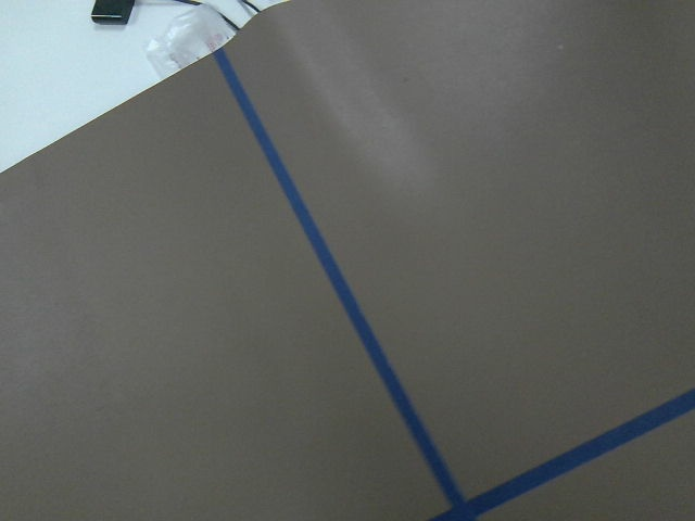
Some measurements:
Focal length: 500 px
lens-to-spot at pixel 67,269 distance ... 40 cm
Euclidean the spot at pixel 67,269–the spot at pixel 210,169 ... 14 cm
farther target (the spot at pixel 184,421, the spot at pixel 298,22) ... The spot at pixel 298,22
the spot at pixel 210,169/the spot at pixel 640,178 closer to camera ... The spot at pixel 640,178
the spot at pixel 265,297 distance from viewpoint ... 36 cm
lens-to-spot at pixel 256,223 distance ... 37 cm
